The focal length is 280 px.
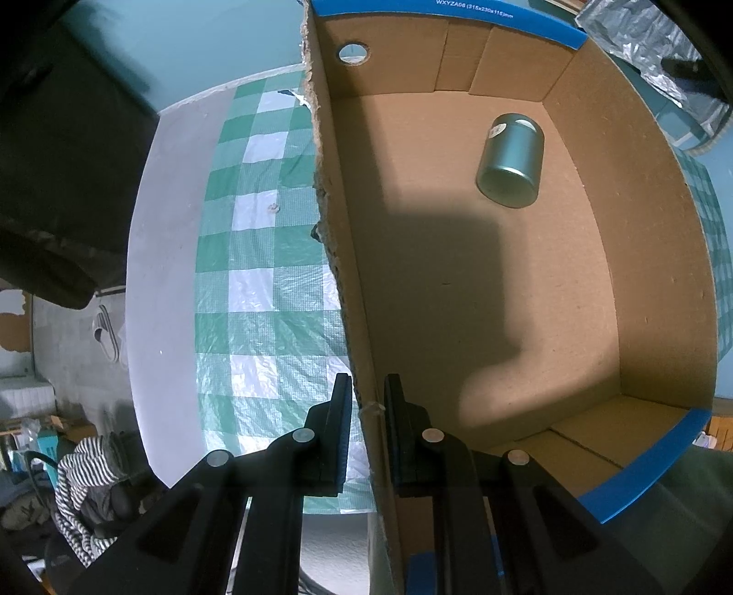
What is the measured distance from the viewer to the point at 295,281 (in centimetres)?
18.2

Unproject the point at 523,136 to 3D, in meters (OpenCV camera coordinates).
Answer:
(0.109, -0.119, 0.145)

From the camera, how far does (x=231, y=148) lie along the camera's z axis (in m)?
0.192

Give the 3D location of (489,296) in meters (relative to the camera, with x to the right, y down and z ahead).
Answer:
(0.084, -0.008, 0.178)

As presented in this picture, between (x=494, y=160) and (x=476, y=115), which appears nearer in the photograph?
(x=494, y=160)

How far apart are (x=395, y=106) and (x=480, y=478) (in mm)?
251

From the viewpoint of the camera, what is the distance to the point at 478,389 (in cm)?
17.3

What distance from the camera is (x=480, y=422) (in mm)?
171

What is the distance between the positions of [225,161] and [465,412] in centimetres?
26.7

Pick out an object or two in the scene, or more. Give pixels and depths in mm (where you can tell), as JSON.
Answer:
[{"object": "green can", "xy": [511, 160], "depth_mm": 145}, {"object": "box", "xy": [642, 256]}]

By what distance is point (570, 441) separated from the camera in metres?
0.140

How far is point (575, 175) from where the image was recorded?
0.600 feet

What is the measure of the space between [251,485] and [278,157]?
21.3 cm

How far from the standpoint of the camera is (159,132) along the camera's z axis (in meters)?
0.198

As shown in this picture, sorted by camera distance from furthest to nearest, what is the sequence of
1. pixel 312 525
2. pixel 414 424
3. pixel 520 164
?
pixel 312 525 → pixel 520 164 → pixel 414 424

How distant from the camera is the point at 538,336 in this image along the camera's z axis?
175mm

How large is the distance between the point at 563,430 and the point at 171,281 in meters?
0.321

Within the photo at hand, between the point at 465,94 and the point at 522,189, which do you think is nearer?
the point at 522,189
